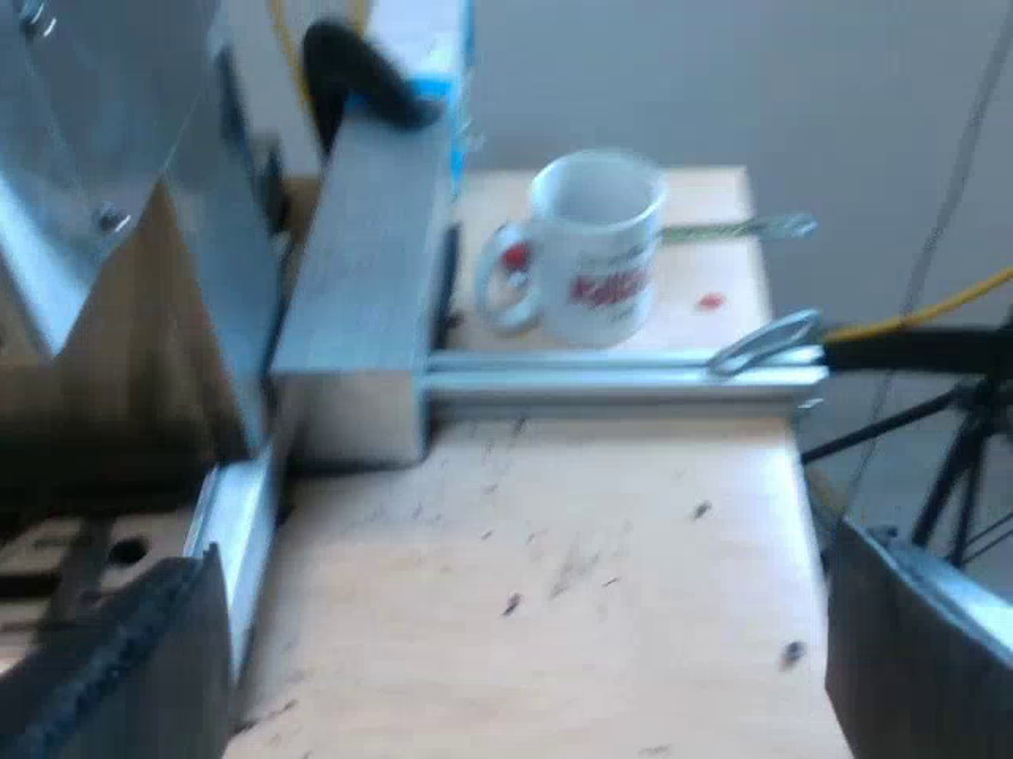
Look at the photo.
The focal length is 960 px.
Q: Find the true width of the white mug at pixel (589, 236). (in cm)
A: approx. 10.2 cm
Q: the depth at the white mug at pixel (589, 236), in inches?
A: approx. 22.9 in
